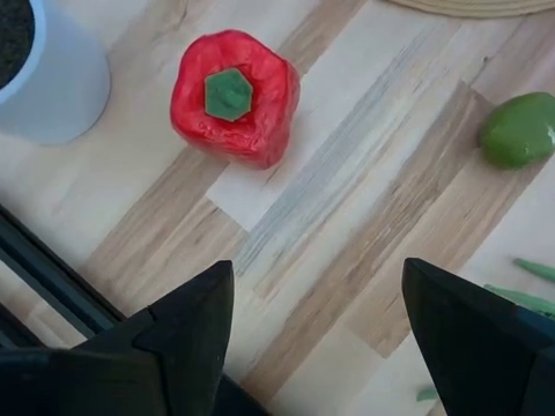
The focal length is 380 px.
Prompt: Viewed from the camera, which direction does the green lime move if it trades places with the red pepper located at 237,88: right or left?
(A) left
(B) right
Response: A

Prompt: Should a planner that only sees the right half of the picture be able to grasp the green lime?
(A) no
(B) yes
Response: B

